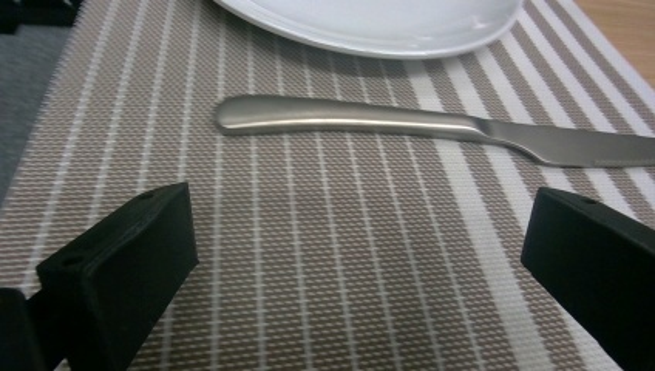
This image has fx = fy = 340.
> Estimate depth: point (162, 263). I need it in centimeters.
The range from the camera to point (162, 263) is 7.2 cm.
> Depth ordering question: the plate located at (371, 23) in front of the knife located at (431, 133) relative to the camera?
no
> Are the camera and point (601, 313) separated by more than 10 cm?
no
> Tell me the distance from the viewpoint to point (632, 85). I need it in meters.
From the lens, point (632, 85) is about 0.191 m away.
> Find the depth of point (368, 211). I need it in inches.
The distance between the lens and point (368, 211) is 4.8 in.
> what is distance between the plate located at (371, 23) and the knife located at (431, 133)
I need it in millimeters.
Measured point to point, the plate located at (371, 23) and the knife located at (431, 133) are 76 mm apart.
